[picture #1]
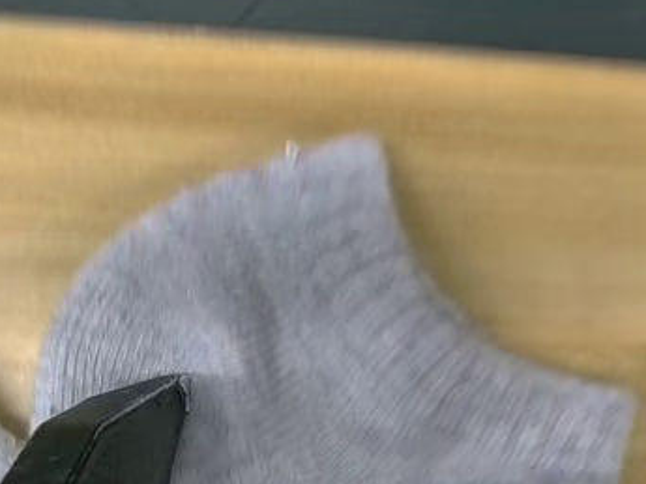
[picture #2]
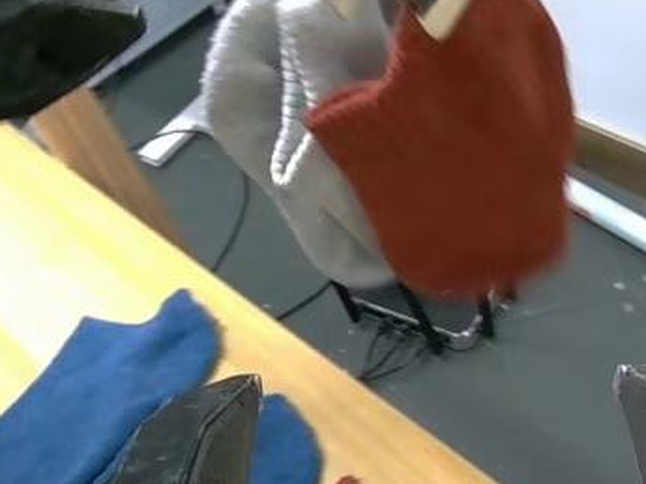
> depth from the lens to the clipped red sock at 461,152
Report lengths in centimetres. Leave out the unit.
24.7
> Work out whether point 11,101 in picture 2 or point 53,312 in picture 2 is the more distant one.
point 53,312 in picture 2
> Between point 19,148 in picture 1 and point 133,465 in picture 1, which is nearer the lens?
point 133,465 in picture 1
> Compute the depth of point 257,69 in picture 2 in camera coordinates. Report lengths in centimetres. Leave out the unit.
28.0
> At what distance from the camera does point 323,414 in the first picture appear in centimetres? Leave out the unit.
10.0
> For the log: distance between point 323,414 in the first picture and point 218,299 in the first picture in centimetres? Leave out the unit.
2.1
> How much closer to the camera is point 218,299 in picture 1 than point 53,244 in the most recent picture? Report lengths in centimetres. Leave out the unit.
39.5
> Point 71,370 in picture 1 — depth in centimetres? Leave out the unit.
9.8
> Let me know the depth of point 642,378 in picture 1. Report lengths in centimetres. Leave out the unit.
10.7
